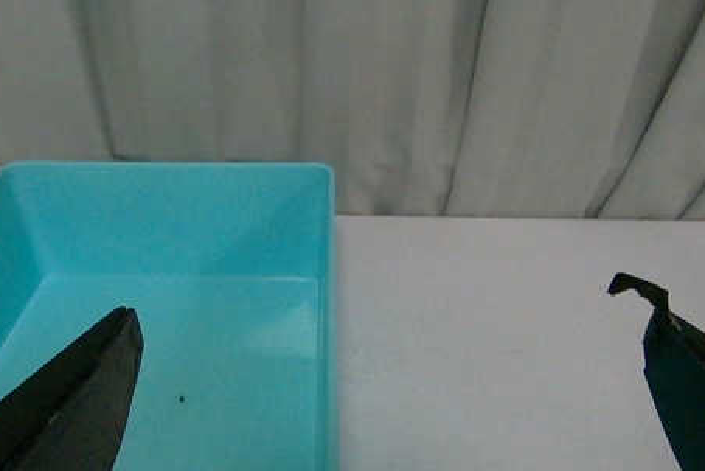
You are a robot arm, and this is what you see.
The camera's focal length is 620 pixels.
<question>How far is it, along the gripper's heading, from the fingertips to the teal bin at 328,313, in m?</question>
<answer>0.181 m</answer>
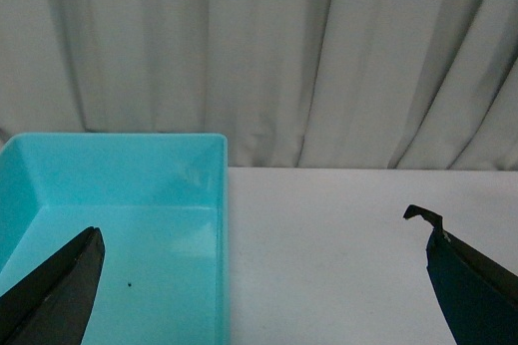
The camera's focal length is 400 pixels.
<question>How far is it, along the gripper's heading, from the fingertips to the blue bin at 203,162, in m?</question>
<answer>0.317 m</answer>
